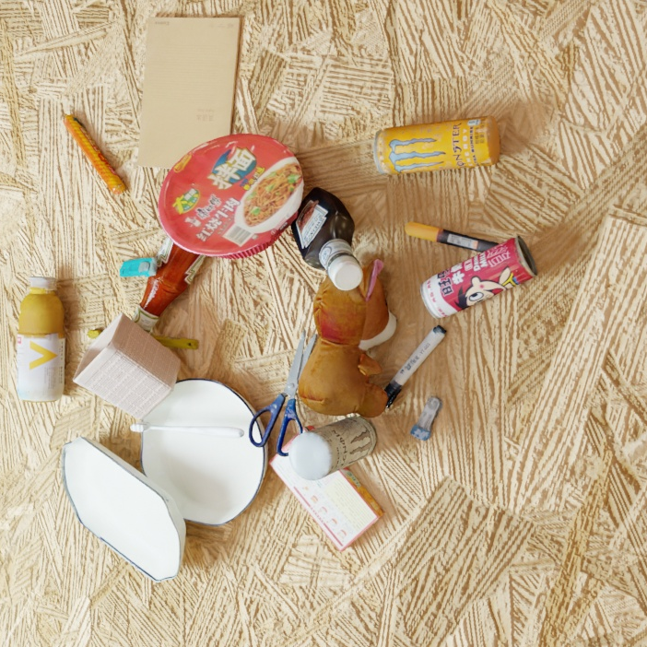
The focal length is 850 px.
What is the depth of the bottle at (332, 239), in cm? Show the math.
Edge pixels: (312, 189), (351, 290)
Physical span ≈ 13.2 cm
Span in pixels = sqrt((351 - 312)^2 + (290 - 189)^2) = 108 px
Depth = focal length * physical span / span in pixels = 850 * 13.2 / 108 = 103.9 cm
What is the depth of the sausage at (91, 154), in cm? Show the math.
Edge pixels: (66, 114), (121, 193)
Physical span ≈ 14.3 cm
Span in pixels = sqrt((121 - 66)^2 + (193 - 114)^2) = 96 px
Depth = focal length * physical span / span in pixels = 850 * 14.3 / 96 = 126.6 cm
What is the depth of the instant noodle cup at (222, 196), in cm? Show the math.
Edge pixels: (159, 196), (303, 196)
Physical span ≈ 18.8 cm
Span in pixels = 303 - 159 = 144 px
Depth = focal length * physical span / span in pixels = 850 * 18.8 / 144 = 111.0 cm
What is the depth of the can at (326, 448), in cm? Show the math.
Edge pixels: (290, 465), (374, 426)
Physical span ≈ 11.4 cm
Span in pixels = sqrt((374 - 290)^2 + (465 - 426)^2) = 93 px
Depth = focal length * physical span / span in pixels = 850 * 11.4 / 93 = 104.2 cm
